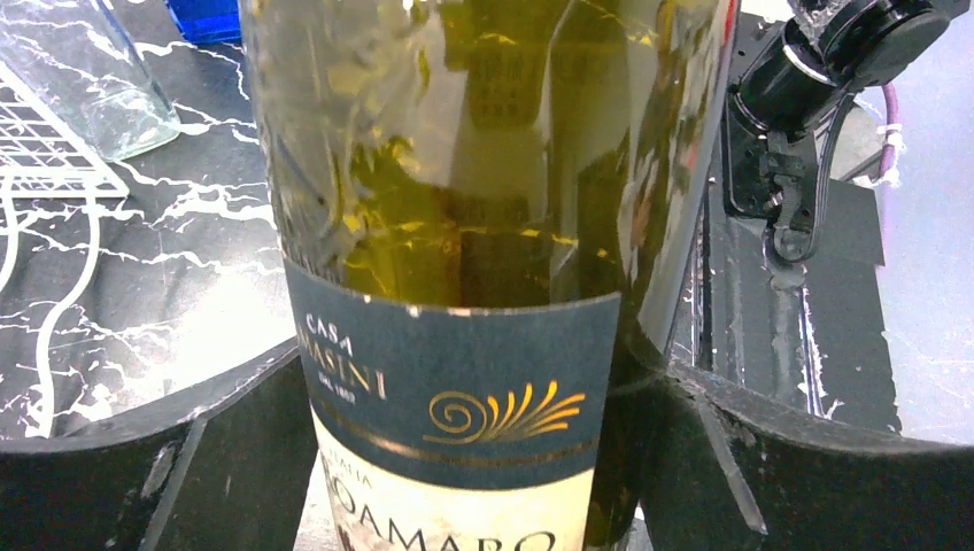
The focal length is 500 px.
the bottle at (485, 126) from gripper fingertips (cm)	10
